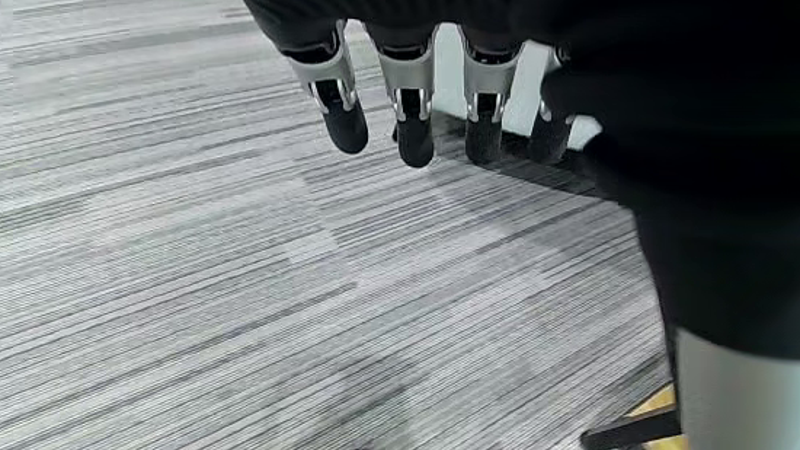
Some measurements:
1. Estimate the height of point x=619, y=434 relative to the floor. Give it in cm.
9.6
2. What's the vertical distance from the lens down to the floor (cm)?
63.0
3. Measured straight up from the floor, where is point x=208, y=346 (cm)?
0.0
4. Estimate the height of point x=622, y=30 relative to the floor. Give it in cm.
59.8
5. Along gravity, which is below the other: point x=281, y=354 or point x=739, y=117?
point x=281, y=354
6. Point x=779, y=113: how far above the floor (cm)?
60.0
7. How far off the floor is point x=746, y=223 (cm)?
58.9
